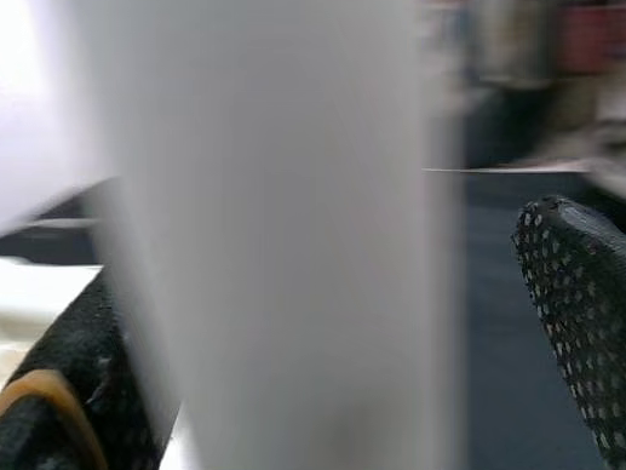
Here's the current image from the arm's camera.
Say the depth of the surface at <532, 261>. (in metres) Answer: about 0.090 metres
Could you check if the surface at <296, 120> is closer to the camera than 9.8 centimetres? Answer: yes
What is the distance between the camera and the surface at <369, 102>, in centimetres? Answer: about 4.4 centimetres
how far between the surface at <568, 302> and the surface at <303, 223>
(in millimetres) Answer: about 50 millimetres
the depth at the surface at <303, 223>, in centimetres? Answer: about 5.4 centimetres
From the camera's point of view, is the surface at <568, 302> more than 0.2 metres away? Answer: no
